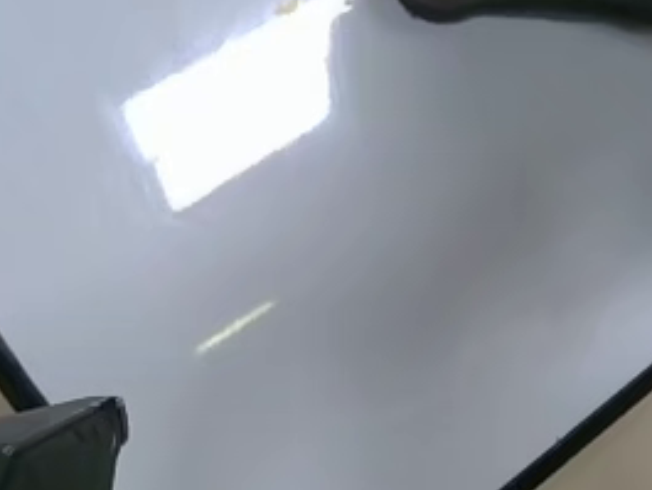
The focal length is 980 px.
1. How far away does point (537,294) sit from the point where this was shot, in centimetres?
18.5 centimetres from the camera.
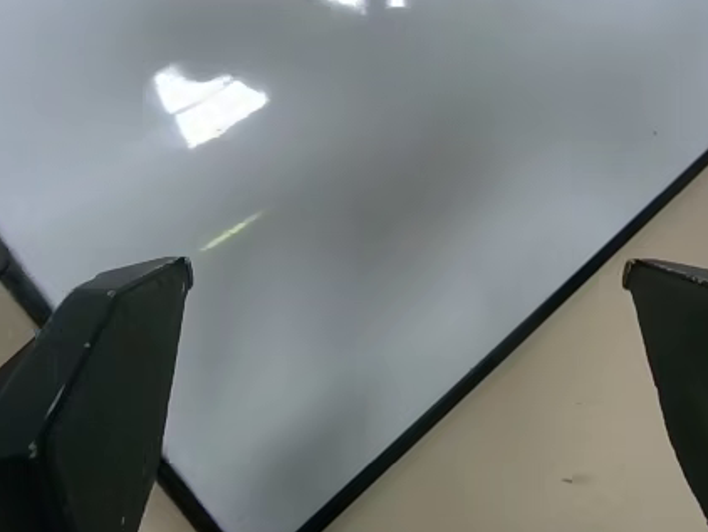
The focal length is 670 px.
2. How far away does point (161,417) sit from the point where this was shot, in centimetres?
9.2 centimetres from the camera.
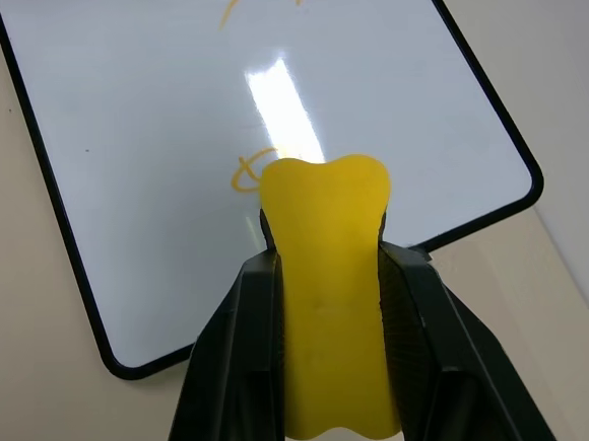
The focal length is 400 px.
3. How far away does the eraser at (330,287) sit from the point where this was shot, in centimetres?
8.8 centimetres from the camera.
